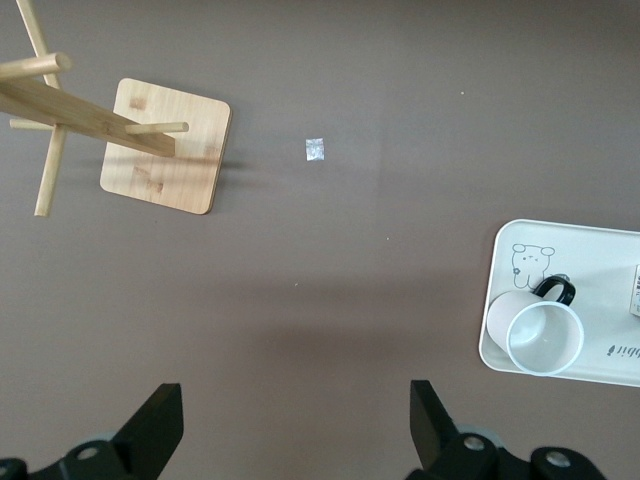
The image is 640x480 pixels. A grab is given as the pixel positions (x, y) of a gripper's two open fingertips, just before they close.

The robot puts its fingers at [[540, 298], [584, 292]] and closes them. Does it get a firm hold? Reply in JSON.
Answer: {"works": false, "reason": "finger_hits_object"}

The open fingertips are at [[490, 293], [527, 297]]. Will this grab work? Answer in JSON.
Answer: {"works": false, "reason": "finger_hits_object"}

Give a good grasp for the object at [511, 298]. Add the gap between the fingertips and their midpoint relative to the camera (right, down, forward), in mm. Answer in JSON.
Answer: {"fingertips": [[541, 323], [585, 319]], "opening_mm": 56, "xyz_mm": [310, 99, 496]}

